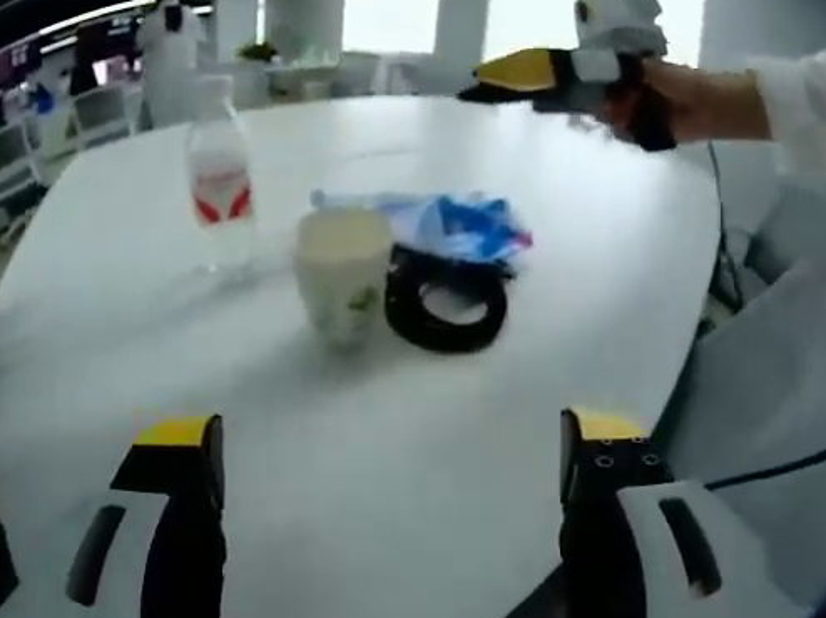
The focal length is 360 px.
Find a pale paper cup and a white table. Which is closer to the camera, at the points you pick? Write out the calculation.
Pale paper cup: pixel (343, 269), depth ≈ 20.2 cm
White table: pixel (363, 557), depth ≈ 13.2 cm
Comparison: 13.2 < 20.2
Answer: white table
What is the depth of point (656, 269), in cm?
36.6
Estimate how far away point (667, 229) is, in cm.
47.9
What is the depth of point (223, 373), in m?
0.22
